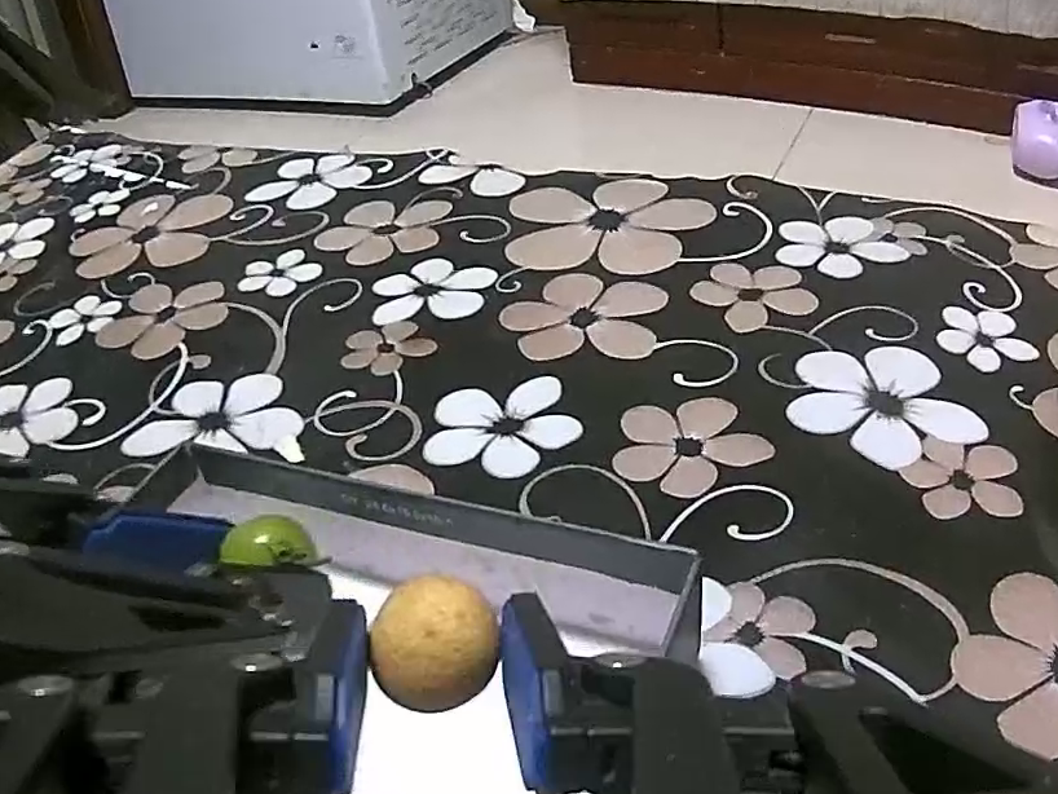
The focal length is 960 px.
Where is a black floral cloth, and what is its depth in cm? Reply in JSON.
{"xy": [824, 393], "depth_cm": 33.4}
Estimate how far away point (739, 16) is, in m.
1.575
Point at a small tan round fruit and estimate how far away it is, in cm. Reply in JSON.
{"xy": [436, 627], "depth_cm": 13.1}
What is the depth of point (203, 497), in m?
0.310
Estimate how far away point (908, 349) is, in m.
0.342
